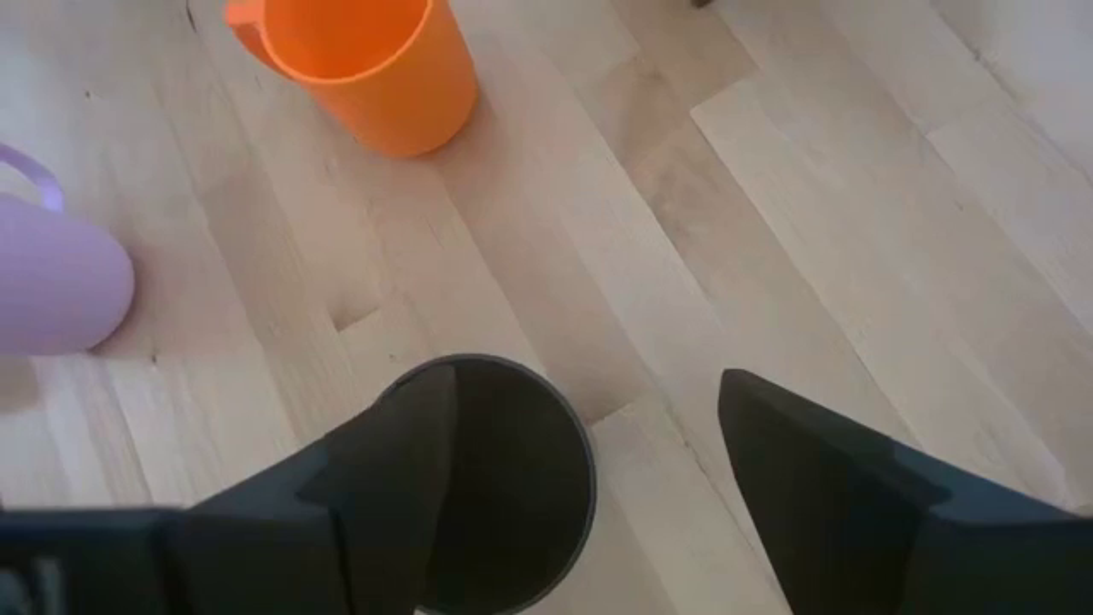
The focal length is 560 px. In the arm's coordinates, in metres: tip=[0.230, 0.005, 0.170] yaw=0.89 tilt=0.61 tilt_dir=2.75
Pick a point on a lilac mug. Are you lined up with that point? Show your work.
Lilac mug: pixel (65, 265)
Going straight down, the gripper lands at: (636, 421)
Error right in the picture ≈ -0.293 m
Error up in the picture ≈ 0.078 m
Picture right, in the arm's axes = (cos(yaw), sin(yaw)) = (cos(0.89), sin(0.89)) = (0.629, 0.777)
Picture up, in the arm's axes = (-sin(yaw), cos(yaw)) = (-0.777, 0.629)
Move = error right × picture right + error up × picture up = -0.293 × (0.629, 0.777) + 0.078 × (-0.777, 0.629) = (-0.245, -0.179) m
Goal = tip + move = (0.230, 0.005) + (-0.245, -0.179) = (-0.015, -0.174) m
Distance to move = √((-0.245)² + (-0.179)²) = 0.303 m
Lined up (within 0.02 m)? 0.303 ≥ 0.02, so no
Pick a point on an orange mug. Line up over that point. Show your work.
Orange mug: pixel (407, 65)
Going straight down, the gripper lands at: (636, 421)
Error right in the picture ≈ -0.091 m
Error up in the picture ≈ 0.151 m
Picture right, in the arm's axes = (cos(yaw), sin(yaw)) = (cos(0.89), sin(0.89)) = (0.629, 0.777)
Picture up, in the arm's axes = (-sin(yaw), cos(yaw)) = (-0.777, 0.629)
Move = error right × picture right + error up × picture up = -0.091 × (0.629, 0.777) + 0.151 × (-0.777, 0.629) = (-0.175, 0.024) m
Goal = tip + move = (0.230, 0.005) + (-0.175, 0.024) = (0.055, 0.029) m
Distance to move = √((-0.175)² + 0.024²) = 0.177 m
Lined up before the move (within 0.02 m)? 0.177 ≥ 0.02, so no
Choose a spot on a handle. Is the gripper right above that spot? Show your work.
Handle: pixel (36, 168)
Going straight down, the gripper lands at: (636, 421)
Error right in the picture ≈ -0.341 m
Error up in the picture ≈ 0.142 m
Picture right, in the arm's axes = (cos(yaw), sin(yaw)) = (cos(0.89), sin(0.89)) = (0.629, 0.777)
Picture up, in the arm's axes = (-sin(yaw), cos(yaw)) = (-0.777, 0.629)
Move = error right × picture right + error up × picture up = -0.341 × (0.629, 0.777) + 0.142 × (-0.777, 0.629) = (-0.325, -0.176) m
Goal = tip + move = (0.230, 0.005) + (-0.325, -0.176) = (-0.095, -0.171) m
Distance to move = √((-0.325)² + (-0.176)²) = 0.370 m
Lined up (within 0.02 m)? 0.370 ≥ 0.02, so no
